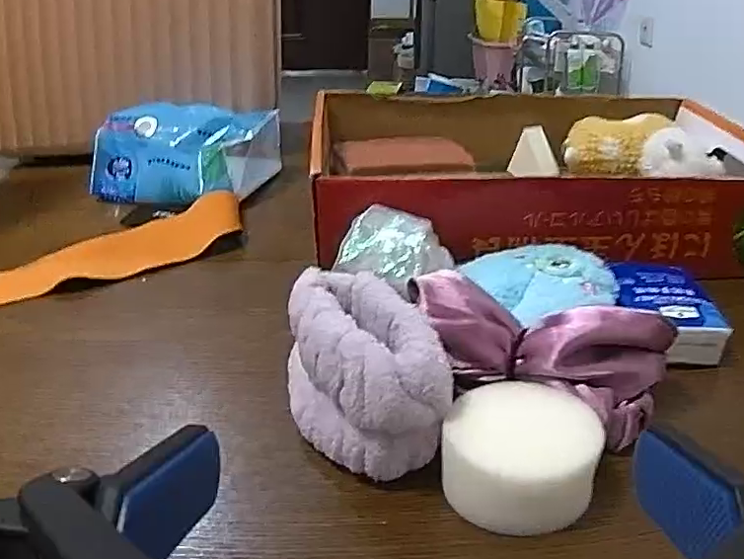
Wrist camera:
Suppose the picture is spun 180°: on which side of the lilac headband at 363,373 does the white foam puck at 521,459 land, right or left? left
If the wrist camera rolled 180 degrees about its lens axis, on which side of the white foam puck at 521,459 would the lilac headband at 363,373 appear, right or left? right
